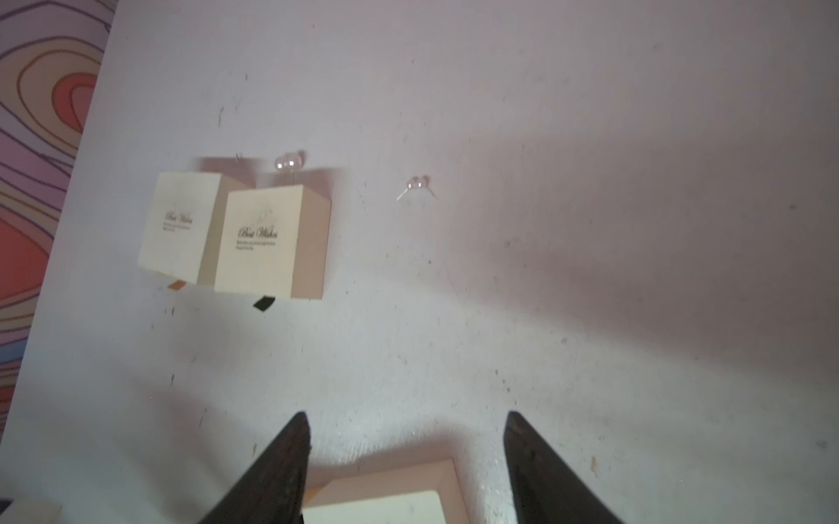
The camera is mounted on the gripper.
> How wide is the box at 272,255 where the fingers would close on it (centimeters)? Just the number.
8.6
